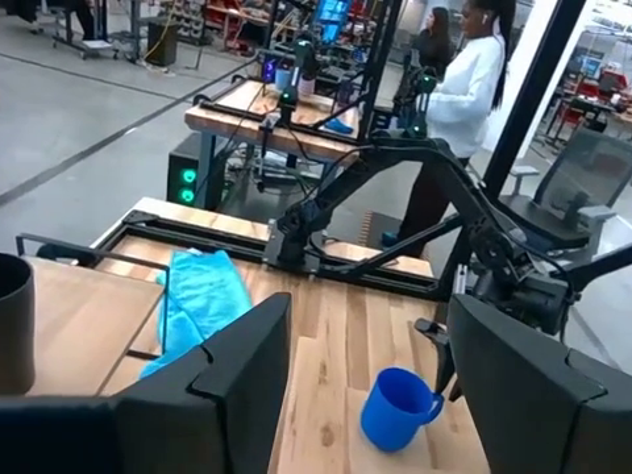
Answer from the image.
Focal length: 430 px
Find the true width of the blue mug near 386,414.
a) 8.2 cm
b) 4.7 cm
a
What is the distance between the blue mug near 386,414 and the light-blue cloth near 208,296, measured point to point?
a) 22.0 cm
b) 40.6 cm
b
How long would the blue mug near 386,414 be if I held it up to a ruler?
a) 11.6 cm
b) 24.2 cm
a
Compare the depth of the light-blue cloth near 208,296 and the blue mug near 386,414. Which is farther?
a) the blue mug
b) the light-blue cloth
b
